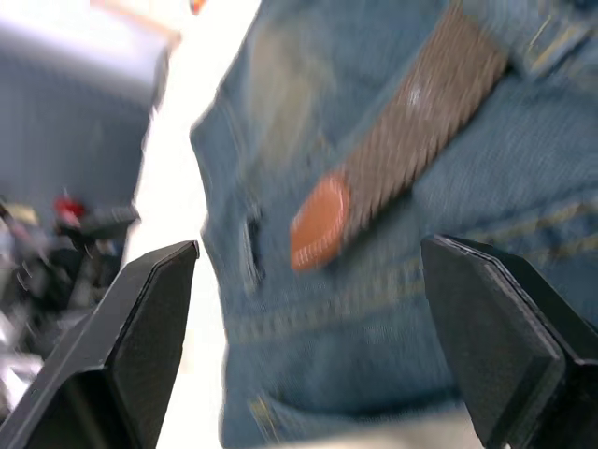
**Which one is more distant from the lens: pixel <497, 287> or pixel <334, 67>? Use a full sentence.**
Out of pixel <497, 287> and pixel <334, 67>, the one further from the camera is pixel <334, 67>.

**camera to pixel <147, 306> distance pls
Use a full sentence.**
Pixel <147, 306> lies at roughly 6.8 centimeters from the camera.

**Checking: how far is pixel <236, 349> from my camera right now? Use a full sentence.**
The camera is separated from pixel <236, 349> by 20.0 centimeters.

